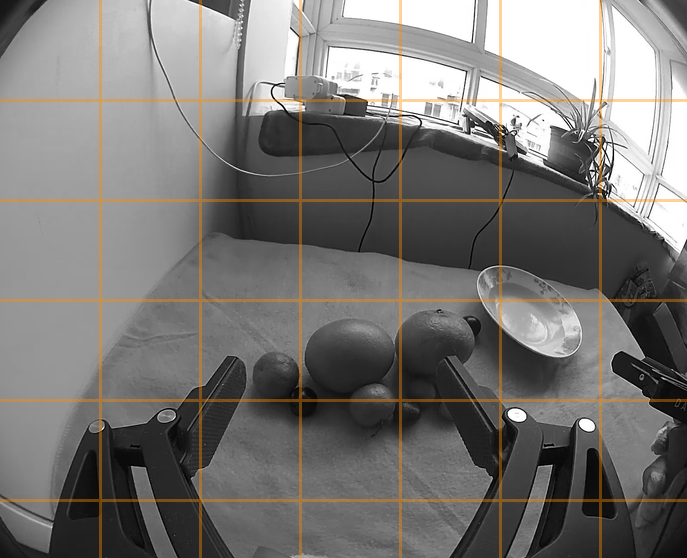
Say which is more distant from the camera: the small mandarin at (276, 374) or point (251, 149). Point (251, 149) is more distant.
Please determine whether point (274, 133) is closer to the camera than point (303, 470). no
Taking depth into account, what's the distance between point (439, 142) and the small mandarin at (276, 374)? I'd say 45.7 centimetres.
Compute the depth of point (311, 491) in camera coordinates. The camera is 15.3 centimetres from point (311, 491).
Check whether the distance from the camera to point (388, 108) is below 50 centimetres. no
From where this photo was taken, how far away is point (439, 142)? 43.1 centimetres or so.
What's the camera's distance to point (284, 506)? 14.0 centimetres, roughly.
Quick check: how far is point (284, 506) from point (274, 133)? Straight line: 53.2 centimetres.
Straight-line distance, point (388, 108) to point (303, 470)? Estimated: 132.1 centimetres.
